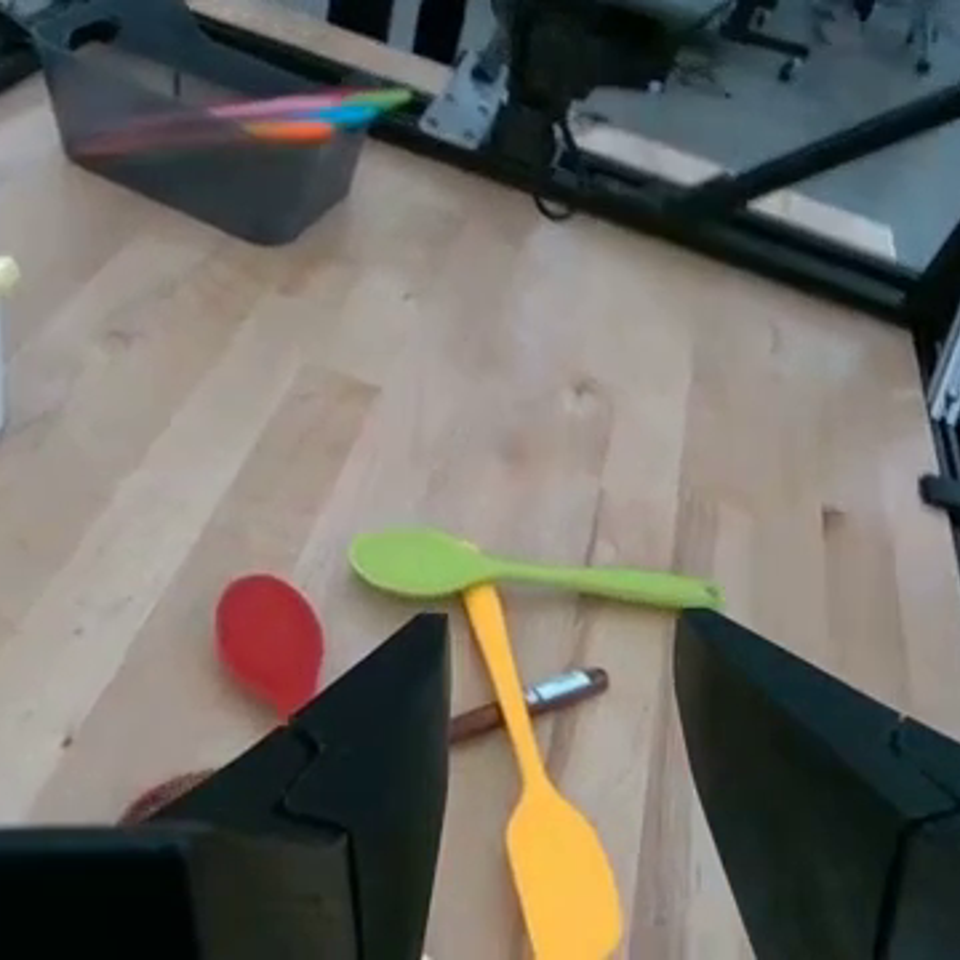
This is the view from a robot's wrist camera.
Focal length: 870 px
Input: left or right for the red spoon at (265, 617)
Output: Left
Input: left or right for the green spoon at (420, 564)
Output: Left
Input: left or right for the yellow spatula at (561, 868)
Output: Right
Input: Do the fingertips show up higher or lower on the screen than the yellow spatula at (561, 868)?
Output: Higher
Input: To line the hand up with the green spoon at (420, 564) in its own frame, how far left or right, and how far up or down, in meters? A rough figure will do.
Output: Left by 0.04 m; down by 0.12 m
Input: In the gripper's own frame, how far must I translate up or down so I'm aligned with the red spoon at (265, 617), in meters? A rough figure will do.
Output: Down by 0.12 m
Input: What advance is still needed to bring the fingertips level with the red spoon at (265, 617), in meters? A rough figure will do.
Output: 0.23 m
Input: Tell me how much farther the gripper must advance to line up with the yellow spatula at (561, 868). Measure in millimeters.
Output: 158 mm
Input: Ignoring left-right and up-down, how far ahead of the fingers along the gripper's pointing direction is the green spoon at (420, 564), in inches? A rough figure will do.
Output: 11 in
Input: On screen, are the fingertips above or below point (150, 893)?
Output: Above
